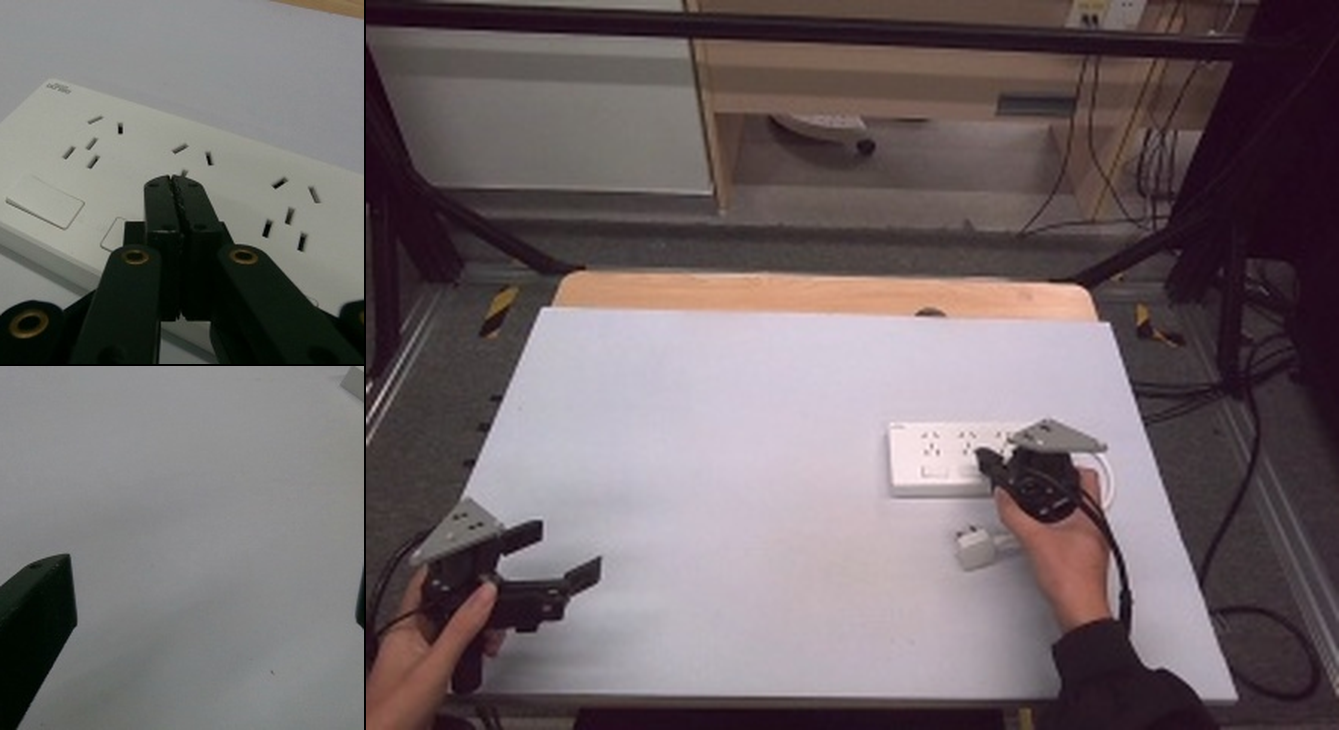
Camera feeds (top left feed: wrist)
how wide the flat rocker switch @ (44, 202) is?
0.5 inches.

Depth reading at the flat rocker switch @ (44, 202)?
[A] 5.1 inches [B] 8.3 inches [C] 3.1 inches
[A] 5.1 inches

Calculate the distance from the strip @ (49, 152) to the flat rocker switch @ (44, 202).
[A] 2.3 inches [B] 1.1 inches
[B] 1.1 inches

